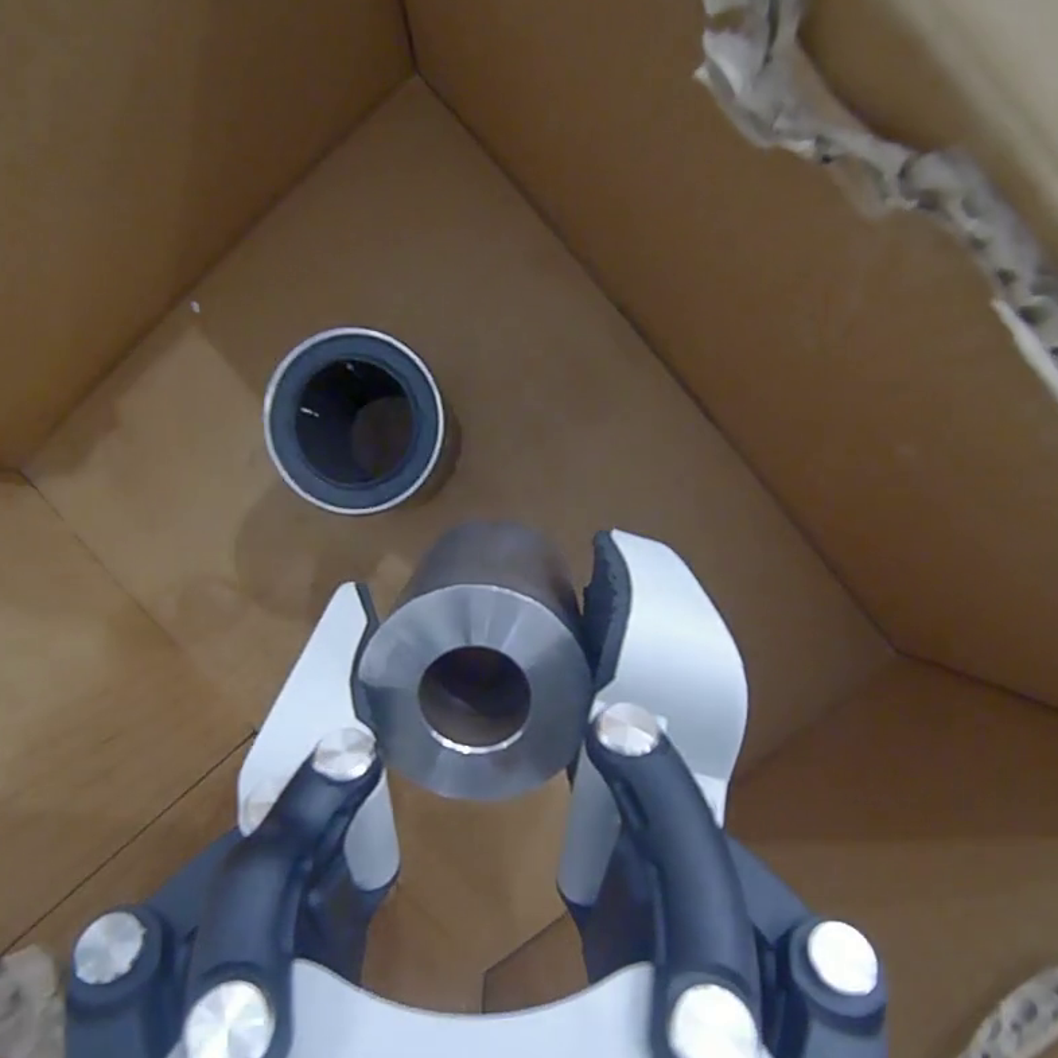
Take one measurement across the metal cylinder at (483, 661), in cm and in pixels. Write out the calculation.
Real span ≈ 3.7 cm
Edges: (357, 685), (581, 643)
Apparent span = √((581 - 357)² + (685 - 643)²) = 228 px
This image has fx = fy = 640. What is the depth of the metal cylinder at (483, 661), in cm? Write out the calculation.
Depth = focal length · real span / apparent span = 640 · 3.7 / 228 = 10.4 cm
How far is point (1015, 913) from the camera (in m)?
0.137
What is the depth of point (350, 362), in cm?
17.9
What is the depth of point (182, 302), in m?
0.239
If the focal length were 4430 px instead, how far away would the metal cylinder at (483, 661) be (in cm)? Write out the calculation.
Depth = focal length · real span / apparent span = 4430 · 3.7 / 228 = 71.9 cm
